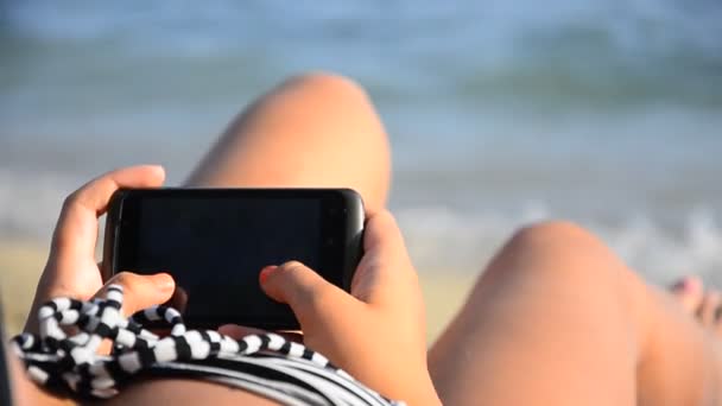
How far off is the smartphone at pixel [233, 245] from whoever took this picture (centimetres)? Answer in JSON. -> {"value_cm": 70.9}
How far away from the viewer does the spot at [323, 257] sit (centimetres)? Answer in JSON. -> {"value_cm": 69.5}
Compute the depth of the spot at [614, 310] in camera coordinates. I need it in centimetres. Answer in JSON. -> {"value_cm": 82.0}
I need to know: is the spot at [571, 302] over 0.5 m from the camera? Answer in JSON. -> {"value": true}
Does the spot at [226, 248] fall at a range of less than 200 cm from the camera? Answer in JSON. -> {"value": true}
